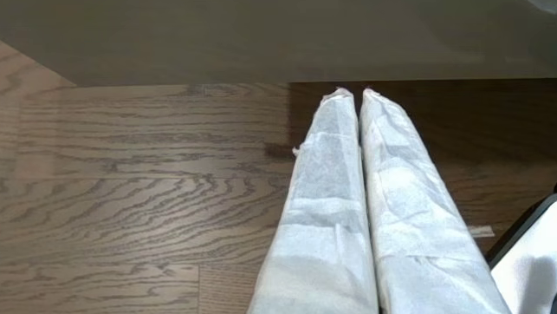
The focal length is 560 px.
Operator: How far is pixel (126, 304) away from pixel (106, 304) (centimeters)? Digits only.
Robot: 2.9
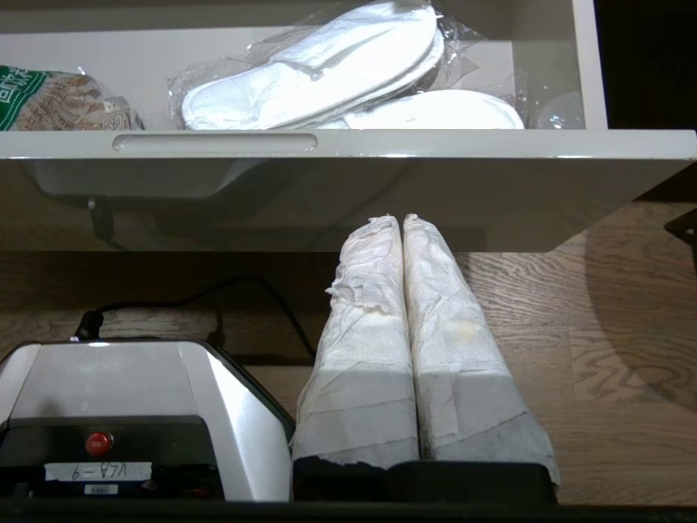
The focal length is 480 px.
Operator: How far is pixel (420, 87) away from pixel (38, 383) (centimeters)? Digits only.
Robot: 57.3
